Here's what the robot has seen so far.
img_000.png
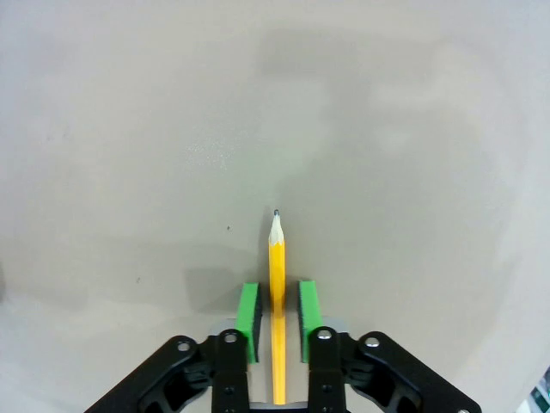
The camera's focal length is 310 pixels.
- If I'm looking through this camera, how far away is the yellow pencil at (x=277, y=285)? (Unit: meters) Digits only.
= 0.153
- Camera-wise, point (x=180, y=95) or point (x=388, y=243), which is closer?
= point (x=180, y=95)
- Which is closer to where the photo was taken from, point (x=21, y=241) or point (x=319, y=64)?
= point (x=319, y=64)
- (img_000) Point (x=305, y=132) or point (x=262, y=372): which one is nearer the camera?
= point (x=305, y=132)
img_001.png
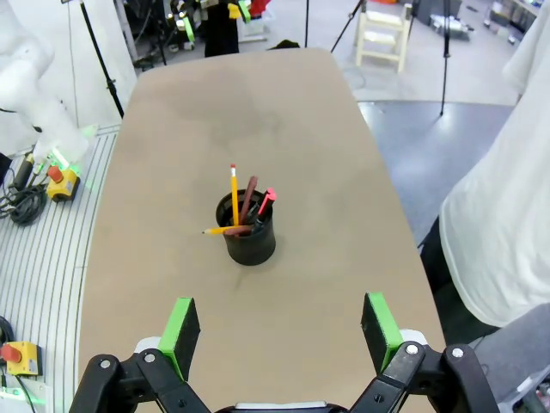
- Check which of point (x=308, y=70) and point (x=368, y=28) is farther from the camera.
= point (x=368, y=28)
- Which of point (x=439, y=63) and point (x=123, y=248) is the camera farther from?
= point (x=439, y=63)
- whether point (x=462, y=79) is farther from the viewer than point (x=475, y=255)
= Yep.
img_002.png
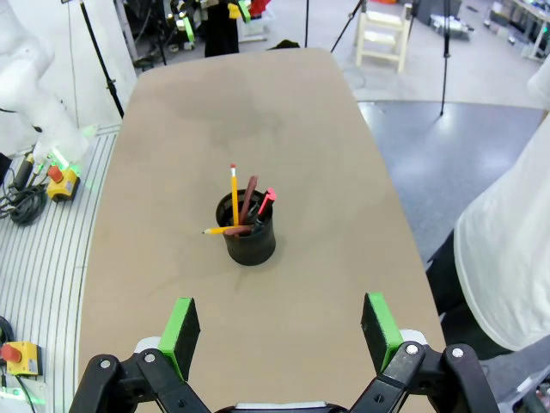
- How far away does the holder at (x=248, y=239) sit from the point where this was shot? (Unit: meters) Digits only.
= 0.435
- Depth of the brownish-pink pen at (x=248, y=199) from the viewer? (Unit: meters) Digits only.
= 0.452
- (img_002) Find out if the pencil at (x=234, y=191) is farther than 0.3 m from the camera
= Yep.
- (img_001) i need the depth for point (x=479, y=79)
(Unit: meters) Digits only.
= 2.526
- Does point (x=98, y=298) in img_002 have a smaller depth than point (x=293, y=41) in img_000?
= Nope.
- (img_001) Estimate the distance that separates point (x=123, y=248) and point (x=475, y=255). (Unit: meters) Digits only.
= 0.668
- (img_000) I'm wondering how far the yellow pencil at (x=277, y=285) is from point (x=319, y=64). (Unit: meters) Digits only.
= 0.106
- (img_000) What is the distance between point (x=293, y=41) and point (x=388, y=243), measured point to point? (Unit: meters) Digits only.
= 0.107
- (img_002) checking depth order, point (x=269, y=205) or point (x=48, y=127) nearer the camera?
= point (x=269, y=205)
